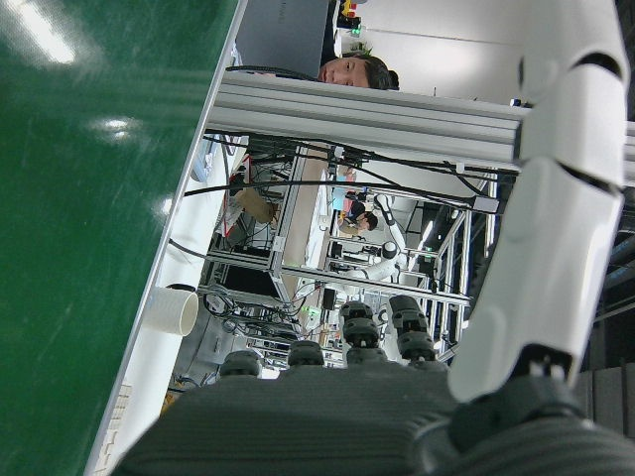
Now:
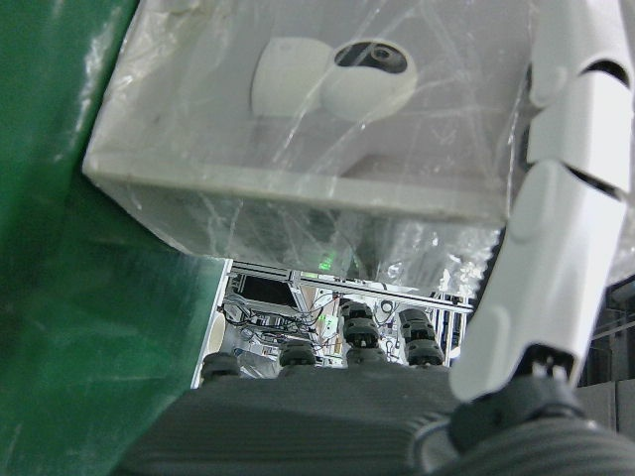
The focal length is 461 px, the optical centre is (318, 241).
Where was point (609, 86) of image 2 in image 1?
moved
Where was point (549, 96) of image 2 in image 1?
moved
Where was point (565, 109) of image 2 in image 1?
moved
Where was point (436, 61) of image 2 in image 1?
out of view
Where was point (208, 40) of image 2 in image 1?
out of view
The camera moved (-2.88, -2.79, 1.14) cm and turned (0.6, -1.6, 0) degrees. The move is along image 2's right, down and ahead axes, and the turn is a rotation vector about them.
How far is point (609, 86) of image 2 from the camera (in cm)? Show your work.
Same point in image 1: it moved, so can't triangulate
Depth ≈ 7.6 cm
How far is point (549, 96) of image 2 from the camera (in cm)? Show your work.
Same point in image 1: it moved, so can't triangulate
Depth ≈ 8.0 cm
